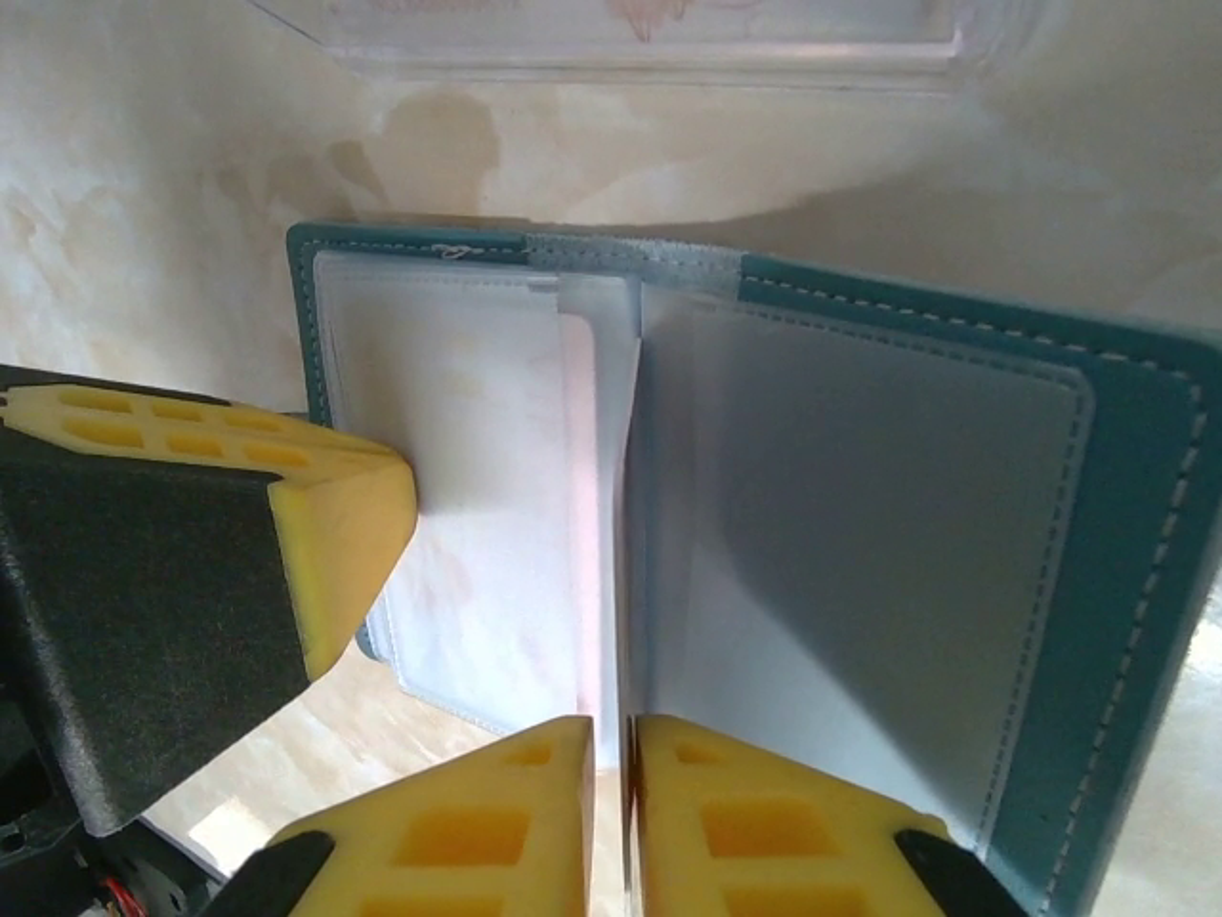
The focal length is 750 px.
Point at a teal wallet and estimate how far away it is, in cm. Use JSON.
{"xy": [881, 530], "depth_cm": 10.3}
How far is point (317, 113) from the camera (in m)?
0.138
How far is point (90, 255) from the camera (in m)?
0.194
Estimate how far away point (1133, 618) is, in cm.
8.9
